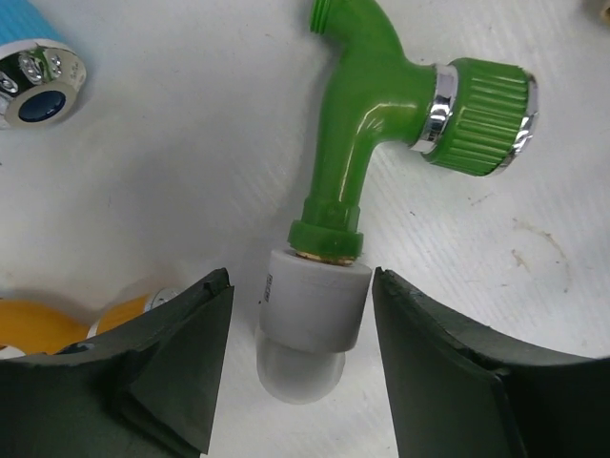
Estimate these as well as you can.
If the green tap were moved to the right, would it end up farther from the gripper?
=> Yes.
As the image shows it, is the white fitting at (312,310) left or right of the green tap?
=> Left.
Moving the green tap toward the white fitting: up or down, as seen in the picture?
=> Down.
